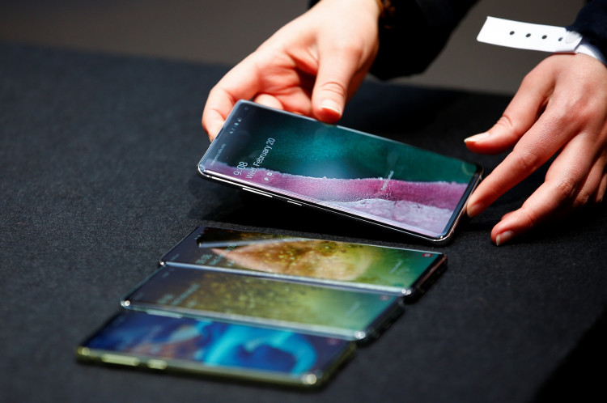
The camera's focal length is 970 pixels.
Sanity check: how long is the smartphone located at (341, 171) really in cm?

14.7 cm end to end.

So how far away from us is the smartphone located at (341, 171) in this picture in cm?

The camera is 54.8 cm from the smartphone located at (341, 171).

